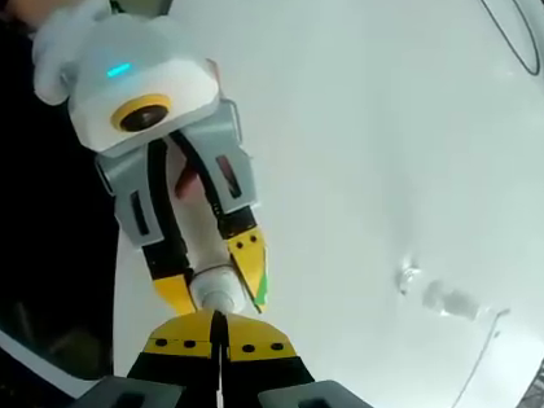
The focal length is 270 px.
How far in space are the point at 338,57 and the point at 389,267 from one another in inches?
8.72

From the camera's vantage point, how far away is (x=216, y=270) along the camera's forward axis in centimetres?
14.9

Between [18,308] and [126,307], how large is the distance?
17.9 centimetres

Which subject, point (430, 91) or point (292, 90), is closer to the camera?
point (292, 90)

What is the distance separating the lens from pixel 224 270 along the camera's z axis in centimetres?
15.0

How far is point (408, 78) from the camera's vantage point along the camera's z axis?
0.267 meters

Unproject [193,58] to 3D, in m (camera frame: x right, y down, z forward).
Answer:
(-0.030, -0.058, 0.095)

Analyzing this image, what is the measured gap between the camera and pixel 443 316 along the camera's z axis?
0.962 ft

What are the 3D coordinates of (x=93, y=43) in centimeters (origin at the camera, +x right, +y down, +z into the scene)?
(-6.9, -6.4, 7.9)

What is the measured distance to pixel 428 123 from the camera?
0.273m

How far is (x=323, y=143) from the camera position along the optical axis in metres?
0.247

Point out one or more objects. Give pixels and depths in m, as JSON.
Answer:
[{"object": "cover", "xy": [447, 299], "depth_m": 0.208}]

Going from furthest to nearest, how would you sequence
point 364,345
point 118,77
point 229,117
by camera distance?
point 364,345 > point 229,117 > point 118,77

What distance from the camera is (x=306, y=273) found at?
0.249 m

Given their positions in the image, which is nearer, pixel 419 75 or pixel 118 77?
pixel 118 77

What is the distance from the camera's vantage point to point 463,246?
29.3cm

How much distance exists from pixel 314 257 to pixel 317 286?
0.099 feet

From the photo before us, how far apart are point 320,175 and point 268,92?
0.291 feet
